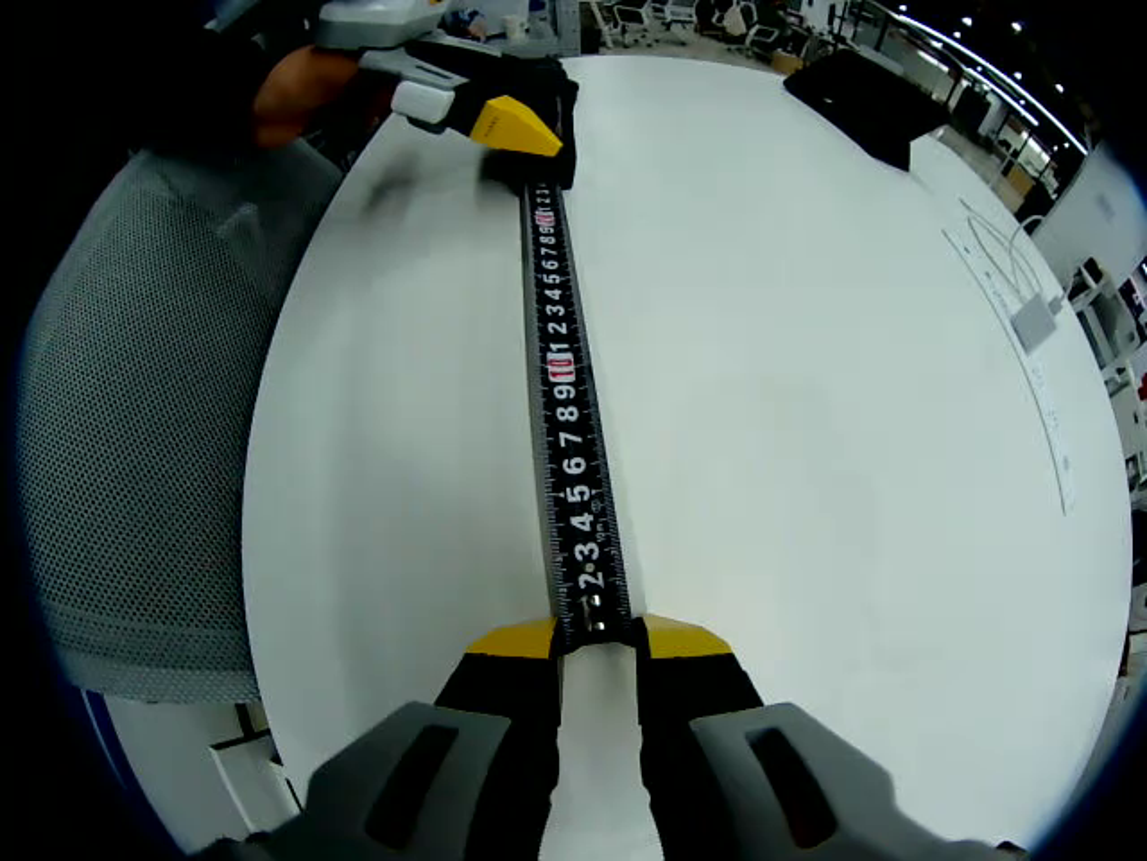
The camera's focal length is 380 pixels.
Q: Could a parallel gripper set to 4.8 cm close around the black tape measure near (586, 569)?
A: Yes.
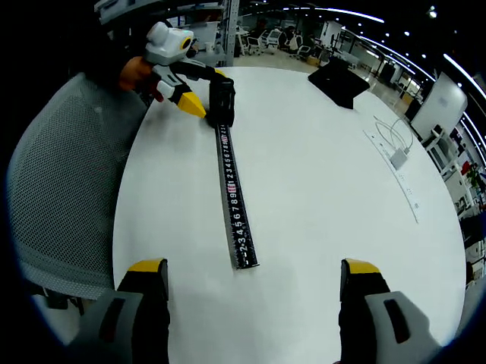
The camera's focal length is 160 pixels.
Q: Could a parallel gripper set to 6 cm close around the tape measure near (240, 240)?
A: Yes.
